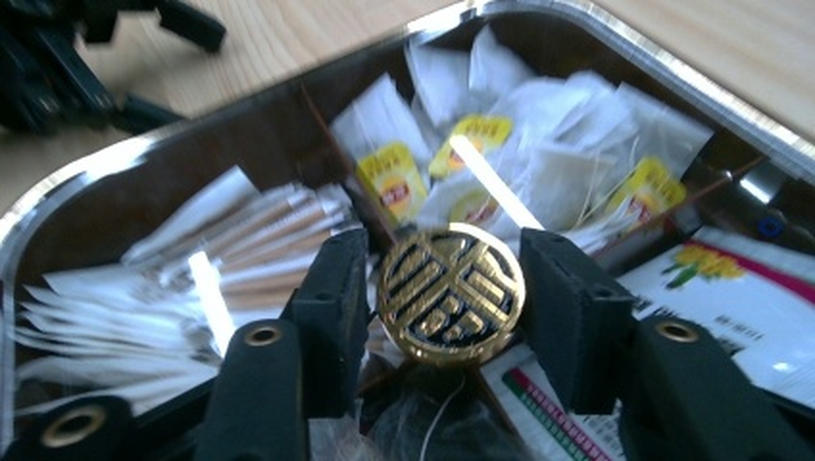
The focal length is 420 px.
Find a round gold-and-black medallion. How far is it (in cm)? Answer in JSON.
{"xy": [452, 292], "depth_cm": 8.9}
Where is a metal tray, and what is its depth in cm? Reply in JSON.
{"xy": [85, 183], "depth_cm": 16.0}
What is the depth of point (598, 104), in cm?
16.0
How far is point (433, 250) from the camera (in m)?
0.094
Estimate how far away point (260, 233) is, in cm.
16.3
